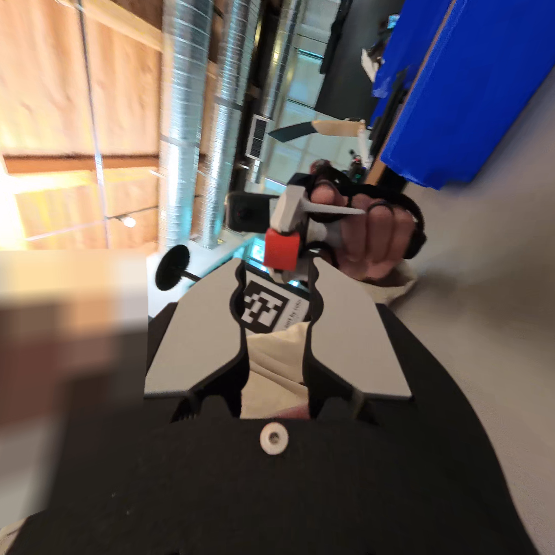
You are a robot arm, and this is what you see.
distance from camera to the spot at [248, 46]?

109.4 in.

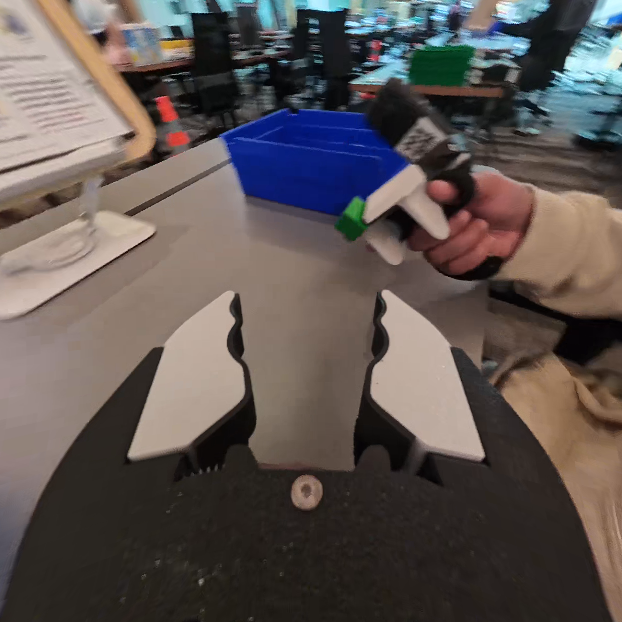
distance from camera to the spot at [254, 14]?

100.3 in.

